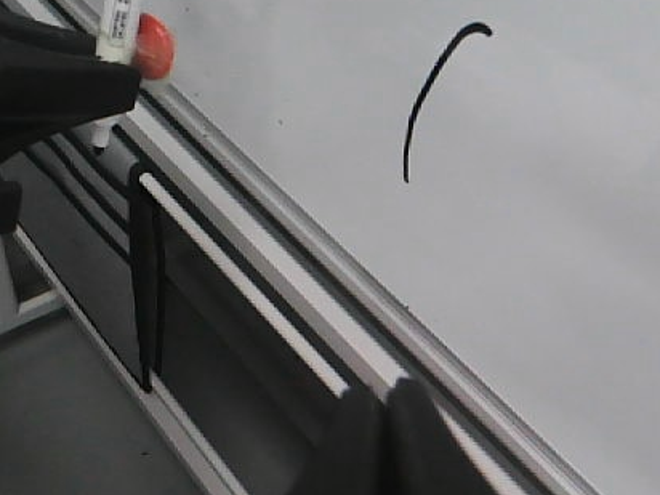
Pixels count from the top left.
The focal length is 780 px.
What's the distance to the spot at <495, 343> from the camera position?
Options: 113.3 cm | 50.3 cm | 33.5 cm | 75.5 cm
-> 33.5 cm
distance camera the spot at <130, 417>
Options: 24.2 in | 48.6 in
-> 48.6 in
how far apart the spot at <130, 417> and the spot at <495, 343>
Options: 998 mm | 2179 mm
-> 998 mm
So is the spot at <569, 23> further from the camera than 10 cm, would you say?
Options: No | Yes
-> Yes
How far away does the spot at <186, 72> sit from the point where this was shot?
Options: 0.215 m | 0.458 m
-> 0.458 m
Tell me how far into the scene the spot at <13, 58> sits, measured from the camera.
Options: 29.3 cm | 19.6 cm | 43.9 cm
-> 29.3 cm
